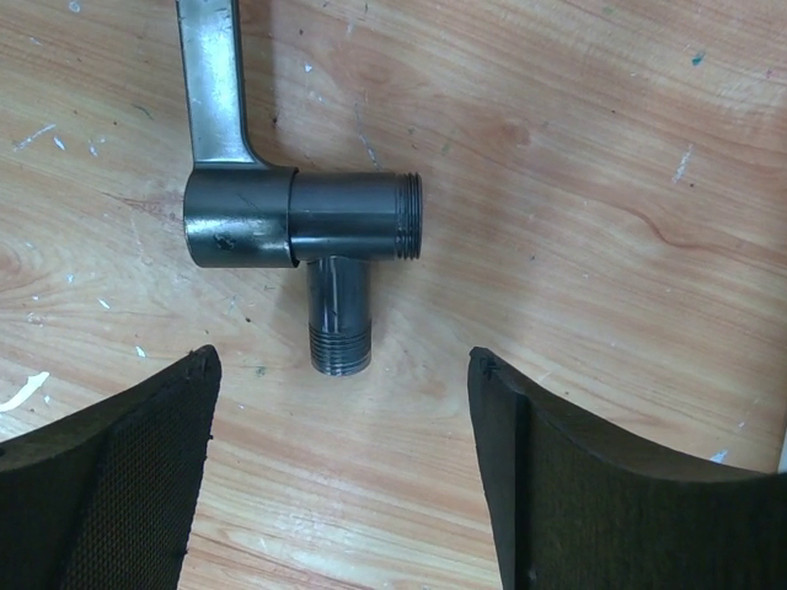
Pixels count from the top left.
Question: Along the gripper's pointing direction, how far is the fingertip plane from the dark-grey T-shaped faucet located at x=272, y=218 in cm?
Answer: Around 2.5 centimetres to go.

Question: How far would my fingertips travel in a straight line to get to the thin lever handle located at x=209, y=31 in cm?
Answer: 9.4 centimetres.

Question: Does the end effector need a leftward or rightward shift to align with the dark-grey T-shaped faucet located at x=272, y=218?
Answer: The answer is left.

